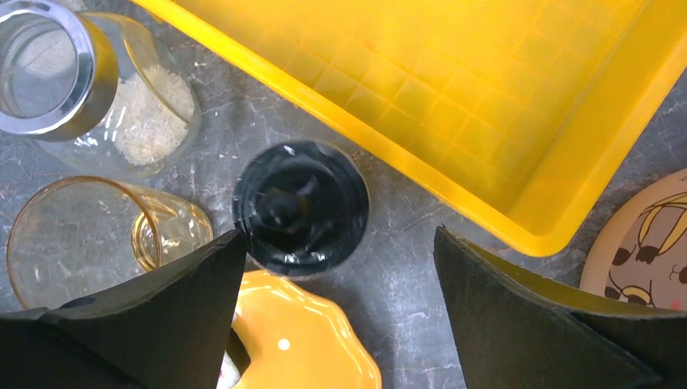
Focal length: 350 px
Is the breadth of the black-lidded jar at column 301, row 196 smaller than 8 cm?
yes
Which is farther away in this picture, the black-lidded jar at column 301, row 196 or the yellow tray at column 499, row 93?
the yellow tray
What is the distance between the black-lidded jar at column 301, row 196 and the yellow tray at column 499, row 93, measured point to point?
approx. 18.6 cm
